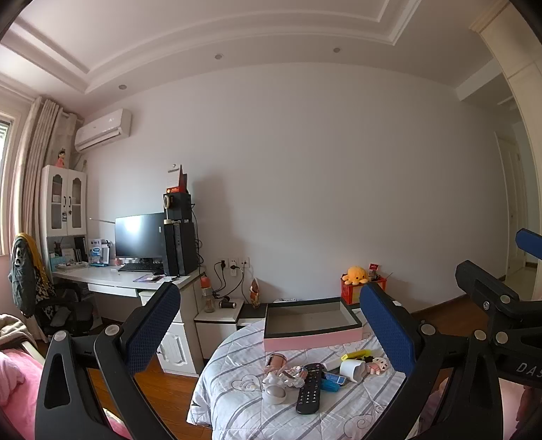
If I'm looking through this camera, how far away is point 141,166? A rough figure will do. 175 centimeters
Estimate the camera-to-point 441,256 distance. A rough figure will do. 164 centimeters
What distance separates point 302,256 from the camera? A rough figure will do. 168 centimeters
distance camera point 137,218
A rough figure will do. 156 centimeters
